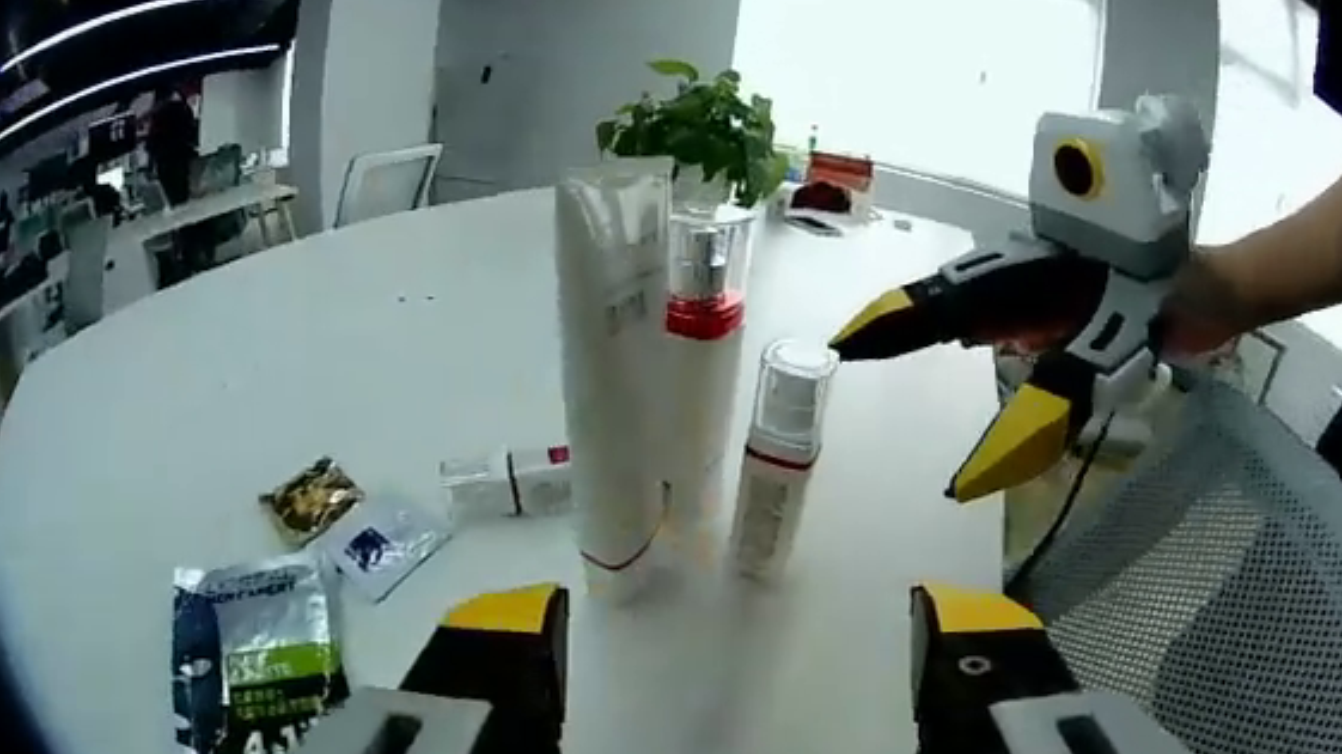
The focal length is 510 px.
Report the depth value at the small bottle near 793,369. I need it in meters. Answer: It's about 0.187 meters away.
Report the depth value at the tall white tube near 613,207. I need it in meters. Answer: It's about 0.141 meters away.
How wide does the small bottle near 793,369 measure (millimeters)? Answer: Around 28 millimeters, I'd say.
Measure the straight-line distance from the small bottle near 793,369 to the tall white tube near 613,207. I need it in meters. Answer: My estimate is 0.088 meters.
